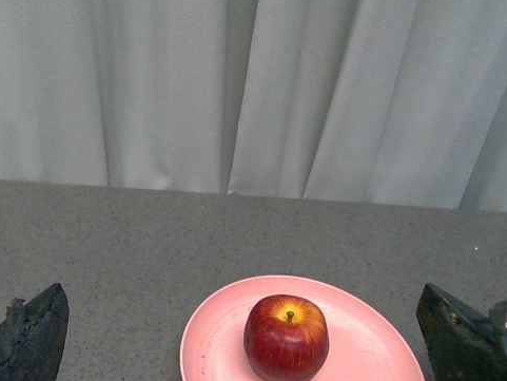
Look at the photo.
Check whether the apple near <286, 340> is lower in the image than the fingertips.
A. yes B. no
A.
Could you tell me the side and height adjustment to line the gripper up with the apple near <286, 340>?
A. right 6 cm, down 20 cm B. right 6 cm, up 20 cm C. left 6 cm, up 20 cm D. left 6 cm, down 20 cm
A.
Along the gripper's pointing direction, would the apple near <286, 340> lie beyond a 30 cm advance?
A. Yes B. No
B.
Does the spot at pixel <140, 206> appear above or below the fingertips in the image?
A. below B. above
B.
